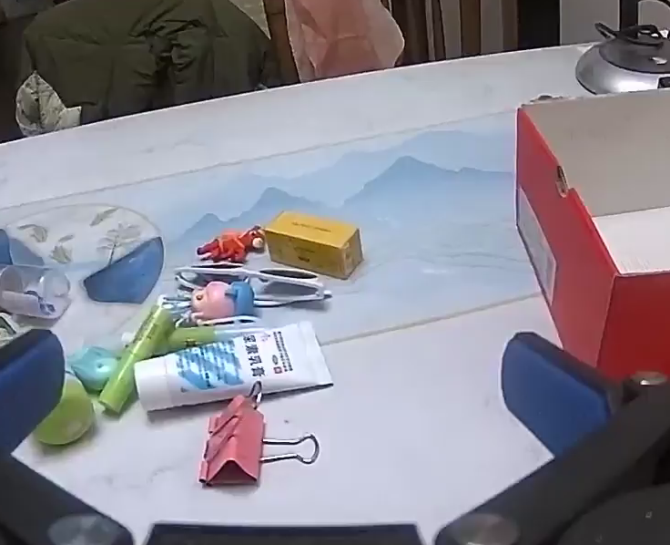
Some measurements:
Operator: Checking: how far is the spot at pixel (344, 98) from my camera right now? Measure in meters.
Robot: 0.791 m.
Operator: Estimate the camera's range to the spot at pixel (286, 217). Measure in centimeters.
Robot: 54.7 cm.
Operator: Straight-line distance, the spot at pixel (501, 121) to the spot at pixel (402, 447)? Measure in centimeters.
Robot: 42.9 cm.
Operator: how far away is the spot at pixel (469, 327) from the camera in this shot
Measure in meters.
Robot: 0.467 m.
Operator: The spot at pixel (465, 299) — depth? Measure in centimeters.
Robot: 48.9 cm.
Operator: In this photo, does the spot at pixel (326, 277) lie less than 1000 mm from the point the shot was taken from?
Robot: Yep.
